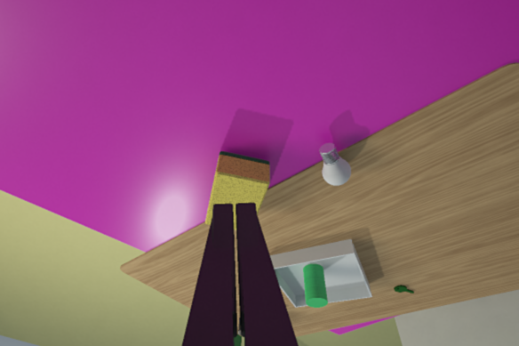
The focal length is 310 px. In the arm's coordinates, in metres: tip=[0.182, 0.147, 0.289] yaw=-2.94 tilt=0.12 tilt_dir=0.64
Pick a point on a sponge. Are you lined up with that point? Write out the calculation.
Sponge: pixel (238, 181)
Where the gripper would land: (255, 24)
Error right in the picture ≈ -0.013 m
Error up in the picture ≈ -0.145 m
Picture right, in the arm's axes = (cos(yaw), sin(yaw)) = (cos(-2.94), sin(-2.94)) = (-0.980, -0.200)
Picture up, in the arm's axes = (-sin(yaw), cos(yaw)) = (0.200, -0.980)
Move = error right × picture right + error up × picture up = -0.013 × (-0.980, -0.200) + (-0.145) × (0.200, -0.980) = (-0.016, 0.145) m
Goal = tip + move = (0.182, 0.147) + (-0.016, 0.145) = (0.166, 0.292) m
Length of the move = √((-0.016)² + 0.145²) = 0.146 m
Lined up (within 0.02 m)? 0.146 ≥ 0.02, so no
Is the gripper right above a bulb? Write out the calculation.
Bulb: pixel (334, 165)
Where the gripper would land: (255, 24)
Error right in the picture ≈ 0.088 m
Error up in the picture ≈ -0.130 m
Picture right, in the arm's axes = (cos(yaw), sin(yaw)) = (cos(-2.94), sin(-2.94)) = (-0.980, -0.200)
Picture up, in the arm's axes = (-sin(yaw), cos(yaw)) = (0.200, -0.980)
Move = error right × picture right + error up × picture up = 0.088 × (-0.980, -0.200) + (-0.130) × (0.200, -0.980) = (-0.112, 0.110) m
Goal = tip + move = (0.182, 0.147) + (-0.112, 0.110) = (0.070, 0.257) m
Length of the move = √((-0.112)² + 0.110²) = 0.157 m
Lined up (within 0.02 m)? 0.157 ≥ 0.02, so no
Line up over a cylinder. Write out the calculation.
Cylinder: pixel (315, 285)
Where the gripper would land: (255, 24)
Error right in the picture ≈ 0.099 m
Error up in the picture ≈ -0.353 m
Picture right, in the arm's axes = (cos(yaw), sin(yaw)) = (cos(-2.94), sin(-2.94)) = (-0.980, -0.200)
Picture up, in the arm's axes = (-sin(yaw), cos(yaw)) = (0.200, -0.980)
Move = error right × picture right + error up × picture up = 0.099 × (-0.980, -0.200) + (-0.353) × (0.200, -0.980) = (-0.168, 0.326) m
Goal = tip + move = (0.182, 0.147) + (-0.168, 0.326) = (0.014, 0.473) m
Length of the move = √((-0.168)² + 0.326²) = 0.367 m
Lined up already (within 0.02 m)? 0.367 ≥ 0.02, so no
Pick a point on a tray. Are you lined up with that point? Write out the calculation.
Tray: pixel (334, 270)
Where the gripper would land: (255, 24)
Error right in the picture ≈ 0.138 m
Error up in the picture ≈ -0.370 m
Picture right, in the arm's axes = (cos(yaw), sin(yaw)) = (cos(-2.94), sin(-2.94)) = (-0.980, -0.200)
Picture up, in the arm's axes = (-sin(yaw), cos(yaw)) = (0.200, -0.980)
Move = error right × picture right + error up × picture up = 0.138 × (-0.980, -0.200) + (-0.370) × (0.200, -0.980) = (-0.209, 0.335) m
Goal = tip + move = (0.182, 0.147) + (-0.209, 0.335) = (-0.027, 0.482) m
Length of the move = √((-0.209)² + 0.335²) = 0.395 m
Lined up (within 0.02 m)? 0.395 ≥ 0.02, so no
